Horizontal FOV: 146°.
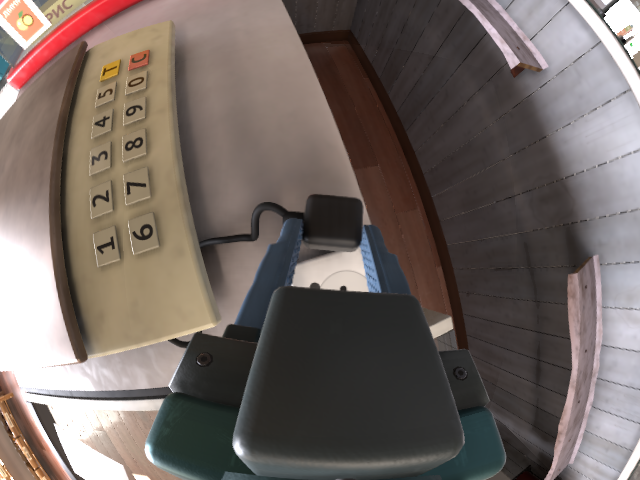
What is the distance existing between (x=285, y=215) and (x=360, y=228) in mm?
51

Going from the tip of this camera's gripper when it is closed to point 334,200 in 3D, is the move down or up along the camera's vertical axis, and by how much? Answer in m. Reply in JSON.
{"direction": "up", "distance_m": 0.021}

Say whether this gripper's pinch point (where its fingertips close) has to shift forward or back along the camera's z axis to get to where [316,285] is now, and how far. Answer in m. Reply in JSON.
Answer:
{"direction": "back", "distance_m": 0.115}

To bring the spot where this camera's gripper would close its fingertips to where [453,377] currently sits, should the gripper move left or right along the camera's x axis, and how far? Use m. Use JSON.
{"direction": "right", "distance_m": 0.027}

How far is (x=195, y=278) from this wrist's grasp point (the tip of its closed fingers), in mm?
104

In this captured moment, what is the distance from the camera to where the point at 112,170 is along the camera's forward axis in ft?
0.507

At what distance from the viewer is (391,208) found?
1.232 meters

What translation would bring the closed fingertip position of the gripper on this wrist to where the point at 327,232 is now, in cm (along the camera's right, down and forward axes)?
(-0.3, 0.0, -0.9)

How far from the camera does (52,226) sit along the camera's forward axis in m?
0.118

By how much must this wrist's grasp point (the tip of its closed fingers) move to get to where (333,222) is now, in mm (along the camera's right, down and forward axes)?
(1, -6, -8)

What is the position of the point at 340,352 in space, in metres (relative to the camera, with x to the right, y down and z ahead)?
(0.003, 0.017, 0.036)

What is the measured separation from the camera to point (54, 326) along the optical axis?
10.8 cm

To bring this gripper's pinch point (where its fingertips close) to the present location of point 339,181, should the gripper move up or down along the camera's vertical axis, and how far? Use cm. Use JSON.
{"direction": "up", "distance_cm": 5.0}

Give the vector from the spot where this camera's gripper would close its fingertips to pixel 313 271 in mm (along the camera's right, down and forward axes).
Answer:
(-14, 31, 39)

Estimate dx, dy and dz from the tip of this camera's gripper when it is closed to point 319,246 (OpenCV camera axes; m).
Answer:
(-0.008, 0.009, -0.003)

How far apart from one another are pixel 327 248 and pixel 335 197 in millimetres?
35

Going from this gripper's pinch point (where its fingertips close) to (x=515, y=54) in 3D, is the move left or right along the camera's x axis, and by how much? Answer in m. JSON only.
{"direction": "right", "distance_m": 0.448}

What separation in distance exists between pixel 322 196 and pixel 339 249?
0.123 ft

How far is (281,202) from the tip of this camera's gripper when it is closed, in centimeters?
7.5

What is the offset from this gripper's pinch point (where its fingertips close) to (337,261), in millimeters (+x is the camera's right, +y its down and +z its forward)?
(7, 23, 42)
